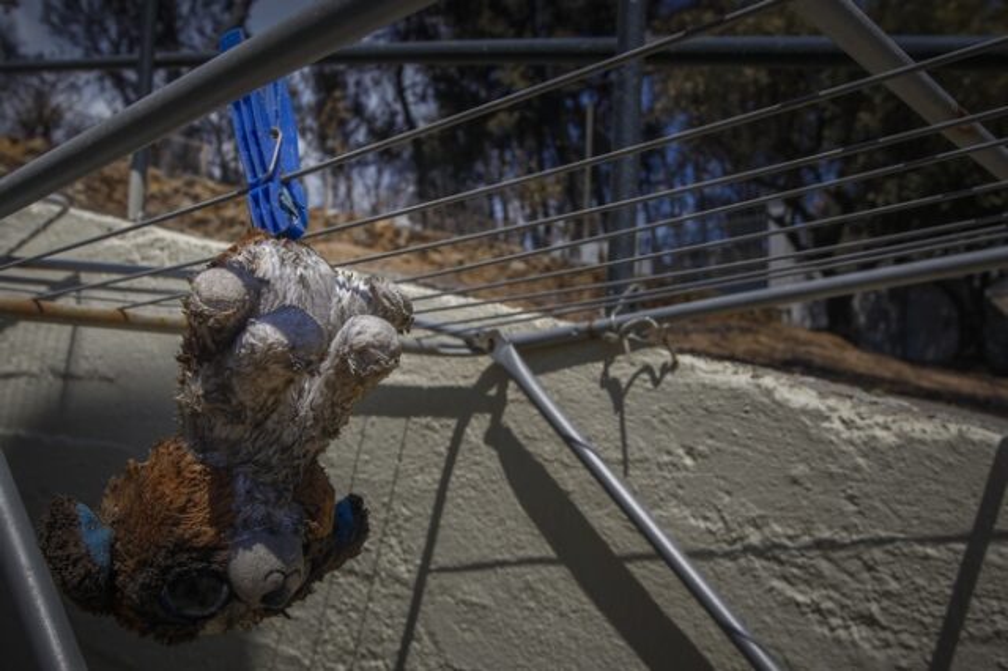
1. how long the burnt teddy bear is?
14.2 cm
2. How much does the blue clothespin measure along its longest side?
8.1 cm
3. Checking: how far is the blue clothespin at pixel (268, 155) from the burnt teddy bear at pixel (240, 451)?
11.2 cm
